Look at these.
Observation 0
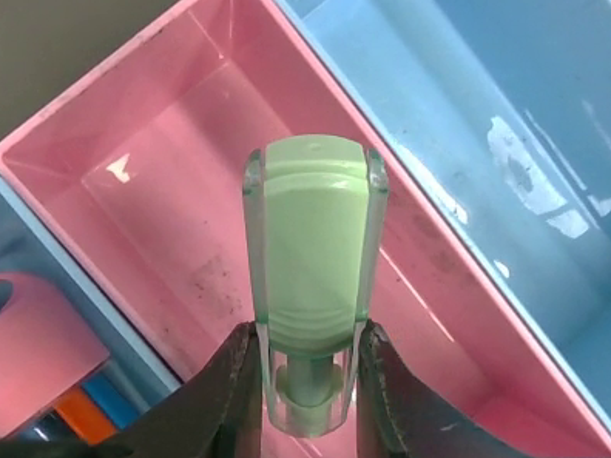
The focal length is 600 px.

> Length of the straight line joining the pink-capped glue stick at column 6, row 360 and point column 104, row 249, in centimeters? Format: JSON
{"result_cm": 4.1}
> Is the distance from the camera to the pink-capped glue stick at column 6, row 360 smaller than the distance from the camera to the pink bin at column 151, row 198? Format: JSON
{"result": true}
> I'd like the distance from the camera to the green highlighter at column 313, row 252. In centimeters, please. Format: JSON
{"result_cm": 11.5}
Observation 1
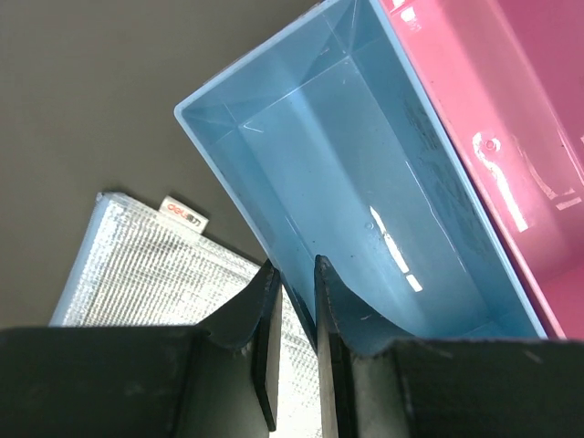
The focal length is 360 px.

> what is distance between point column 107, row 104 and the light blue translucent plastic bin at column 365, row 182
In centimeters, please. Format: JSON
{"result_cm": 14.5}
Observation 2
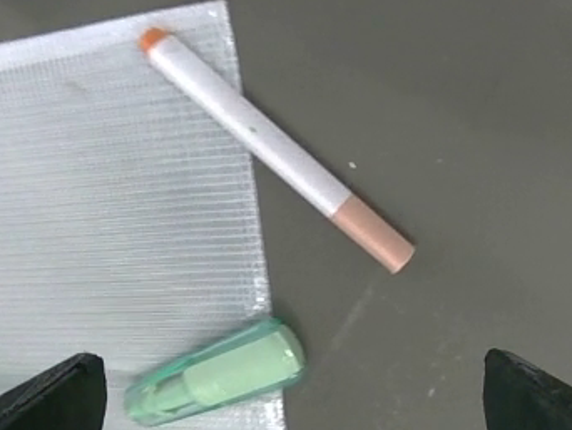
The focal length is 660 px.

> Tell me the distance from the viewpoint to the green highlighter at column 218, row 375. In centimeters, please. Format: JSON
{"result_cm": 25.8}
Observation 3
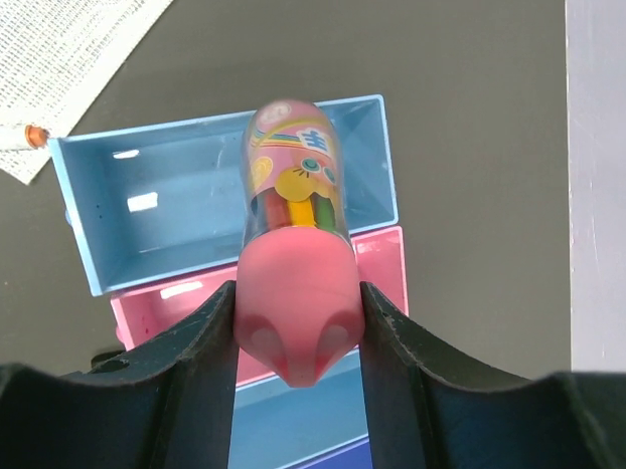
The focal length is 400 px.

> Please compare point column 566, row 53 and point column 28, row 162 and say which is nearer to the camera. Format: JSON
{"result": "point column 28, row 162"}
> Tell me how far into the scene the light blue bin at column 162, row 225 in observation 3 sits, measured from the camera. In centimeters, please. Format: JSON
{"result_cm": 26.4}
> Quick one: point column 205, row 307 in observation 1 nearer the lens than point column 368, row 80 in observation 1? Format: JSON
{"result": false}
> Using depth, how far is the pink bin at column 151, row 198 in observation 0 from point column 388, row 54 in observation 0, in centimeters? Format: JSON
{"result_cm": 9.8}
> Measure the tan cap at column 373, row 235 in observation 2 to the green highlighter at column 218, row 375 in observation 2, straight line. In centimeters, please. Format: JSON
{"result_cm": 8.6}
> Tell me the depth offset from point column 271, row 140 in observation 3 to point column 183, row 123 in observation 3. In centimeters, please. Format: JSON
{"result_cm": 3.1}
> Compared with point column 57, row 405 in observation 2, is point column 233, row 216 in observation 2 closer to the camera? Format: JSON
{"result": false}
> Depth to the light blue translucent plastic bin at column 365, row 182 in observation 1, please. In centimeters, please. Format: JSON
{"result_cm": 18.5}
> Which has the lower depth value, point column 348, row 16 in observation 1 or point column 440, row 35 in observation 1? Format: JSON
{"result": "point column 348, row 16 in observation 1"}
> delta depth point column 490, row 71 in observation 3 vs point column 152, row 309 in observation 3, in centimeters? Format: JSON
{"result_cm": 5.2}
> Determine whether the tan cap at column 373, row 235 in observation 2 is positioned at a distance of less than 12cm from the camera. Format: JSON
{"result": false}
